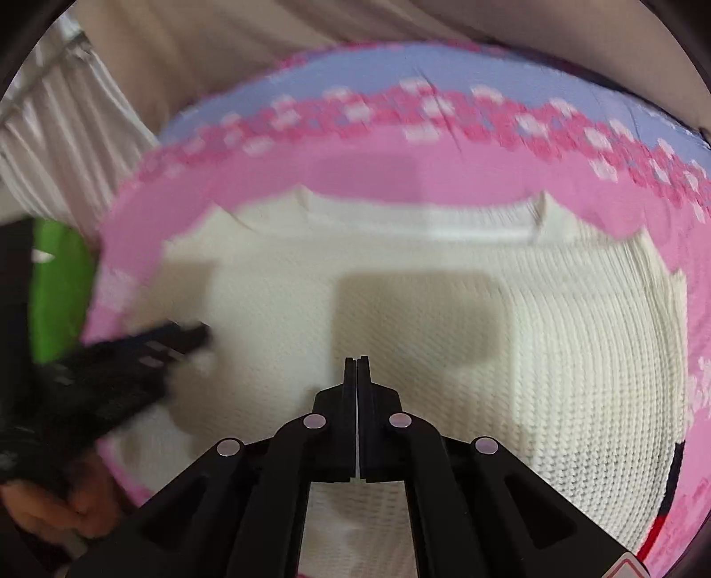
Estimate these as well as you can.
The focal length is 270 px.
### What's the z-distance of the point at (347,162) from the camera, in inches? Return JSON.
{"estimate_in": 9.2}

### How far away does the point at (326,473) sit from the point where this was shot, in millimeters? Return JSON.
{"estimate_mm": 64}

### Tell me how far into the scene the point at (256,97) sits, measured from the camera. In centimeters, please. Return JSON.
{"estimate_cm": 36.6}

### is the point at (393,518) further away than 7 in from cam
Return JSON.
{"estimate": false}

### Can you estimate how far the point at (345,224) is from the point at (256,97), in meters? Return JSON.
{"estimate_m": 0.381}

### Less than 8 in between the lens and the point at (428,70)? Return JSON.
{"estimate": false}

